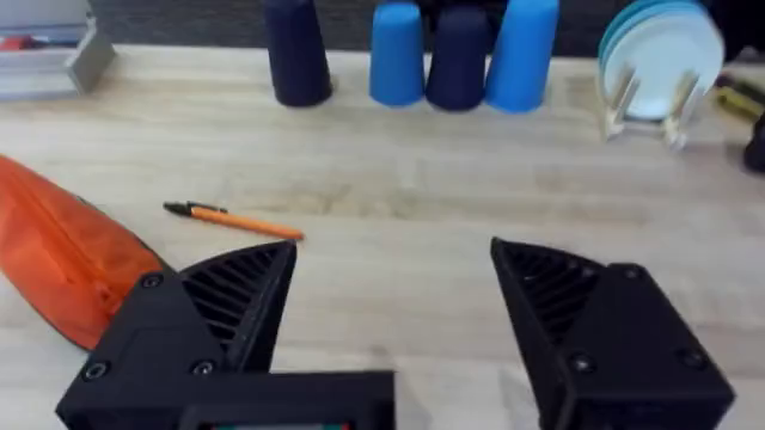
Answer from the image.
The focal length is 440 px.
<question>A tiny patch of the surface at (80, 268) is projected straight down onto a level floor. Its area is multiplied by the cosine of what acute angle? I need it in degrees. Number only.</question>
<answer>26</answer>
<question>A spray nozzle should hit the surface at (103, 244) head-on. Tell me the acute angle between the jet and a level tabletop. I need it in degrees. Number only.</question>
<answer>36</answer>
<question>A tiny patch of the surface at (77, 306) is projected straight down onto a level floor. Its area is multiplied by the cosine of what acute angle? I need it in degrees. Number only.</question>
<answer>61</answer>
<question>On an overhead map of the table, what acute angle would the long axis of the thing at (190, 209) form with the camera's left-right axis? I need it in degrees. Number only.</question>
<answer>15</answer>
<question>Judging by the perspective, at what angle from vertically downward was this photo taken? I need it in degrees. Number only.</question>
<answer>40</answer>
